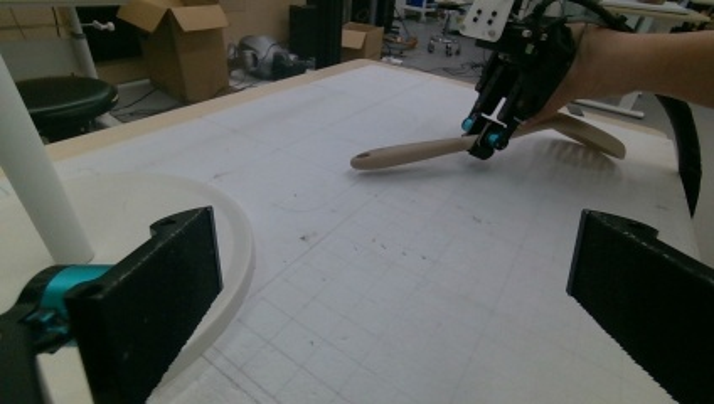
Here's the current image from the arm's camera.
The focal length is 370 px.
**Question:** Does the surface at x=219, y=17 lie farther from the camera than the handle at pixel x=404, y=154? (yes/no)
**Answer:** Yes

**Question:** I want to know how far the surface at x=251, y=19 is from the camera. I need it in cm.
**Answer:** It's about 286 cm away.

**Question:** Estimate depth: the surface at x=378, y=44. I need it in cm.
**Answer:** Approximately 278 cm.

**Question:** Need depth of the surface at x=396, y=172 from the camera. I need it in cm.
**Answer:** The surface at x=396, y=172 sits about 37 cm away.

